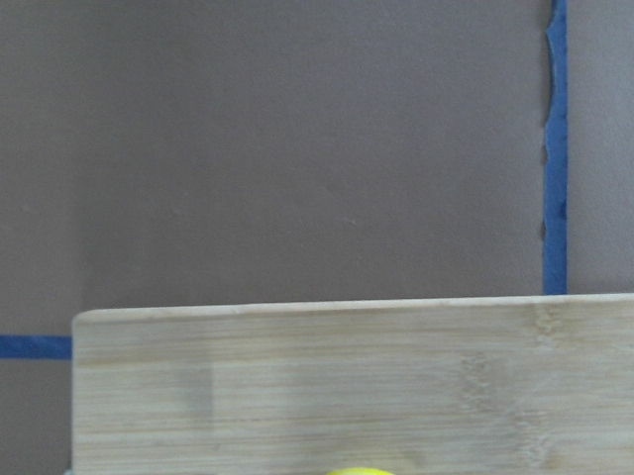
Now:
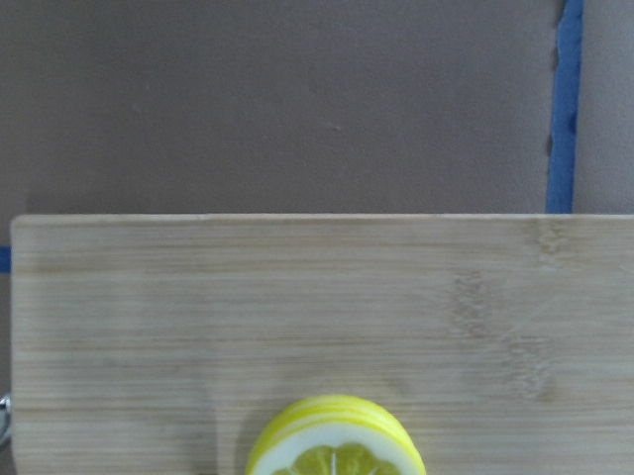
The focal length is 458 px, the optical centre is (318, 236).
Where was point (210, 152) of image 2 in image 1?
[241, 248]
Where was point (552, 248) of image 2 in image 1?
[548, 330]
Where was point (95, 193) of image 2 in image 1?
[141, 287]
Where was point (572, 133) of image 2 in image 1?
[562, 219]
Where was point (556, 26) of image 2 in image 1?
[543, 126]
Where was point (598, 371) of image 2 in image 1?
[596, 440]
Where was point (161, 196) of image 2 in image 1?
[199, 288]
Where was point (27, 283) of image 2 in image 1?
[86, 374]
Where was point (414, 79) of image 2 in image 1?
[419, 177]
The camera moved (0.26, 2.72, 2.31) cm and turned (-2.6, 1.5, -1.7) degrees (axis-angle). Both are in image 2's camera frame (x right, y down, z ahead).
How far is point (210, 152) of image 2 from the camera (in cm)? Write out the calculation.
Same point in image 1: (241, 248)
Lens distortion: small
With the camera's turn undone = (241, 248) rotated by (2.6, -1.5, 1.7) degrees = (229, 225)
Disparity in y = 225 − 152 = 73 px
Pixels from centre = 225 − 236 = -11 px
Depth = (focal length × move down − pixels from centre × move ahead) / disparity = (458 × 2.72 − (-11) × 2.31) / 73 = (1245.76 − (-25.41)) / 73 = 1271.17 / 73 = 17.4 cm
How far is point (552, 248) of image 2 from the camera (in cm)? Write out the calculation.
Same point in image 1: (548, 330)
Lens distortion: small
With the camera's turn undone = (548, 330) rotated by (2.6, -1.5, 1.7) degrees = (529, 314)
Disparity in y = 314 − 248 = 66 px
Pixels from centre = 314 − 236 = 78 px
Depth = (focal length × move down − pixels from centre × move ahead) / disparity = (458 × 2.72 − 78 × 2.31) / 66 = (1245.76 − 180.18) / 66 = 1065.58 / 66 = 16.1 cm
